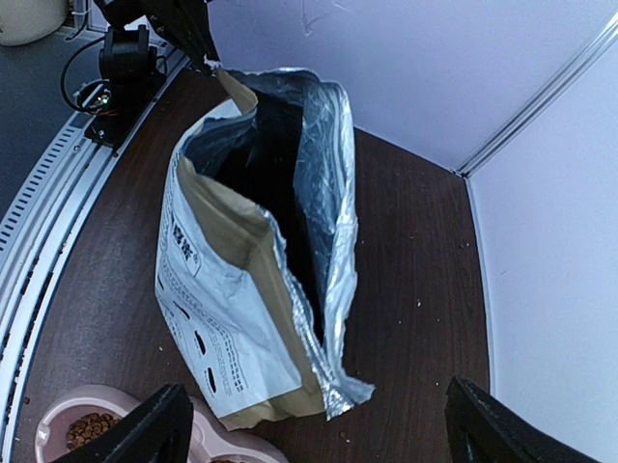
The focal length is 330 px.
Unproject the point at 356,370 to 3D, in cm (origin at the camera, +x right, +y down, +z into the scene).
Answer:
(6.0, 19.7, 42.5)

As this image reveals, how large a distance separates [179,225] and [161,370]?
0.878 feet

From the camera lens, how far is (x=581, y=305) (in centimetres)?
40.4

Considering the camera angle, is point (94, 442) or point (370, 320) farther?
point (370, 320)

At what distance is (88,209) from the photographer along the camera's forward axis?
381 millimetres

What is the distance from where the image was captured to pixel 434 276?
22.14 inches

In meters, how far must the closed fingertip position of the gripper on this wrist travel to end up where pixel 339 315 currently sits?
0.029

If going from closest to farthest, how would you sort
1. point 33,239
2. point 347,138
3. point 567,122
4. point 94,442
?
point 94,442 → point 347,138 → point 33,239 → point 567,122

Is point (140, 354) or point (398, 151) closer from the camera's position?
point (140, 354)

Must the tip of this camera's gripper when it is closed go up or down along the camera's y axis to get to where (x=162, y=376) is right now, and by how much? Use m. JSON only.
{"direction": "down", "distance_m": 0.118}

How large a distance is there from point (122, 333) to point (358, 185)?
45.5 cm

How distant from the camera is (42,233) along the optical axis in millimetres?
336

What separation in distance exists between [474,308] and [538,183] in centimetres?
29.1

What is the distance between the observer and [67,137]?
40.7 centimetres

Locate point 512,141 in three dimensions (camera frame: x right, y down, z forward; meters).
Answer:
(0.472, -0.209, 0.661)

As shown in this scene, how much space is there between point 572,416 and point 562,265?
0.262 m

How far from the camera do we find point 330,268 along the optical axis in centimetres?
10.5

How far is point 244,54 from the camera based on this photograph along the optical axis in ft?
1.988

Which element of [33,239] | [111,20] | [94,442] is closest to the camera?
[94,442]

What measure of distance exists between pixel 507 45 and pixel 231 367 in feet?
2.314

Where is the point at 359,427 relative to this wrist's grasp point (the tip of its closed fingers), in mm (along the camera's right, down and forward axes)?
(61, 214, 293)

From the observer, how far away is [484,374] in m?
0.501

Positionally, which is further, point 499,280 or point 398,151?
point 398,151

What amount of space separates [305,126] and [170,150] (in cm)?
38.3

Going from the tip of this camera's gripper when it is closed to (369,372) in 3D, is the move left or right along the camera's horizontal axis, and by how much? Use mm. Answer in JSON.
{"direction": "right", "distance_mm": 77}

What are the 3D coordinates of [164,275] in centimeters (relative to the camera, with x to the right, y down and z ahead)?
(-9.9, 3.1, 20.1)

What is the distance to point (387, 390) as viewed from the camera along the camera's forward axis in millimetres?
426
